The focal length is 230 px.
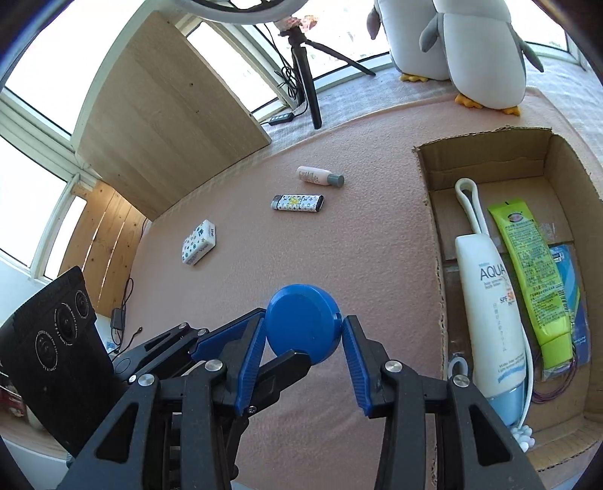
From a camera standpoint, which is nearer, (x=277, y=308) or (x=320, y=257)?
(x=277, y=308)

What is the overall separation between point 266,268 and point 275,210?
0.296 ft

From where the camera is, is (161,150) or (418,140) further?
(161,150)

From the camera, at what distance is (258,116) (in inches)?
19.58

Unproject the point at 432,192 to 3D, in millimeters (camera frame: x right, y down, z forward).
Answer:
(133, -71, 205)

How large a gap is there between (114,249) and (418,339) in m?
0.902

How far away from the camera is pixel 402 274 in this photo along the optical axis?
0.203m

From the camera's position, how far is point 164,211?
646mm

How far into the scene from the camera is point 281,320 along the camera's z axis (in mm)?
129

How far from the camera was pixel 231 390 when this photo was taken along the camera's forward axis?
0.068 meters

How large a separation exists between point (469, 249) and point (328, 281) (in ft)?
0.478

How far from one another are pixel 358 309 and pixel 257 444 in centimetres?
19.8

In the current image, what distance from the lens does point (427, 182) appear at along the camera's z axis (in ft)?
0.651

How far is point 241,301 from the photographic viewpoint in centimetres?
30.3

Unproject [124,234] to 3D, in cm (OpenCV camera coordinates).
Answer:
(-65.6, -10.0, 67.1)

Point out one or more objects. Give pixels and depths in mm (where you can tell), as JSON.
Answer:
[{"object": "white sunscreen tube", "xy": [486, 301], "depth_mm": 115}, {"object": "green tube", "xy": [531, 264]}, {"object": "box", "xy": [433, 225], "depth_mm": 139}]

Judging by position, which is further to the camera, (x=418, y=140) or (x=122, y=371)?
(x=418, y=140)

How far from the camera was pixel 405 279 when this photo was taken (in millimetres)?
200
